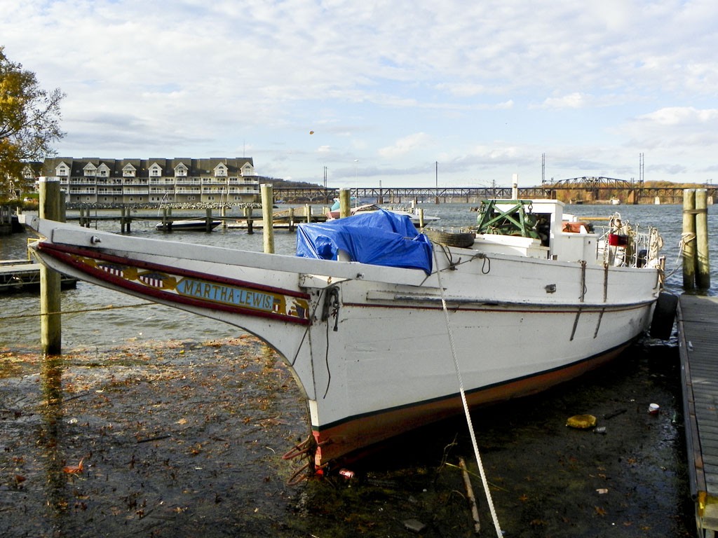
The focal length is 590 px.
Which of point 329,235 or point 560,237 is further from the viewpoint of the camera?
point 560,237

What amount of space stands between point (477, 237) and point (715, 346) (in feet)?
14.8

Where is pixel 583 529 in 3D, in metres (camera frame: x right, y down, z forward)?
(2.09, 2.42, 5.51)

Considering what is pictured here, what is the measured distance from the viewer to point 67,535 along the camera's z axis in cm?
510

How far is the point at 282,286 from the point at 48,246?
2.05m

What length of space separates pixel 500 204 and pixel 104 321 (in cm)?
982

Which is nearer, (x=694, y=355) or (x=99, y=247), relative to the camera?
(x=99, y=247)

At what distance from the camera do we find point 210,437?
23.4 feet

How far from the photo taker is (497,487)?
6.21 m

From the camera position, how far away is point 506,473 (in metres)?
6.54

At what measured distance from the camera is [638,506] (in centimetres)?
594

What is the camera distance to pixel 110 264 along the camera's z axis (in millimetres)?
4719

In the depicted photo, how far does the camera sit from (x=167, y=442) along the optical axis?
6977 millimetres

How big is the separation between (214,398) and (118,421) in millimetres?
1374

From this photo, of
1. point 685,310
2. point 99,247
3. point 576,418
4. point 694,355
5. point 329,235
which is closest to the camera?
point 99,247

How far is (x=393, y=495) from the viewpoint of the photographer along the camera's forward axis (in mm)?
5988

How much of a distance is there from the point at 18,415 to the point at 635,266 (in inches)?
480

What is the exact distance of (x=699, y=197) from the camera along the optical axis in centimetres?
1836

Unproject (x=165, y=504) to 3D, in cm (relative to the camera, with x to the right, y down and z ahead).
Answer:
(-184, 224, 564)

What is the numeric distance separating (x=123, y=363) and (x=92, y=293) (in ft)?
31.8

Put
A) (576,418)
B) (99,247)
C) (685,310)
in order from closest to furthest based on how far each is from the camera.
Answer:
(99,247) → (576,418) → (685,310)

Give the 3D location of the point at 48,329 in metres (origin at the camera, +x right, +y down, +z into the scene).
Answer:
(-5.49, 1.07, 10.45)

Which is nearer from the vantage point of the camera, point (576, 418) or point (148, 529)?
point (148, 529)
